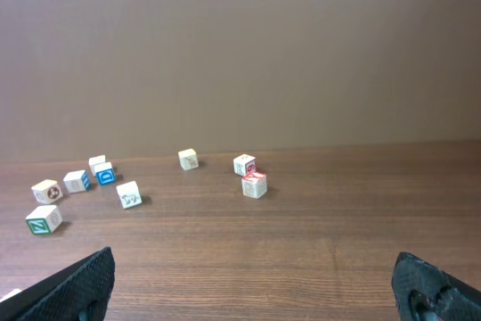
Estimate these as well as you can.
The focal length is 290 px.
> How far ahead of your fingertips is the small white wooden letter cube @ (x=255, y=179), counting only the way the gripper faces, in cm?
33.5
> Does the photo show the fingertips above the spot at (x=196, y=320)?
yes
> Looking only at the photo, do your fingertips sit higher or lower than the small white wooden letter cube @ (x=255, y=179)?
lower
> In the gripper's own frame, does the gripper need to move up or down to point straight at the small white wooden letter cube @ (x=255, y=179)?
down
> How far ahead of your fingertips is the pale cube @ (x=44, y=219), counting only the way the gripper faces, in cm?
26.7
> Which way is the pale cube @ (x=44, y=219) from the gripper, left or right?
left
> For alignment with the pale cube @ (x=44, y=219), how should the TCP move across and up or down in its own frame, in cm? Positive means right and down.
[-30.5, 17.9]
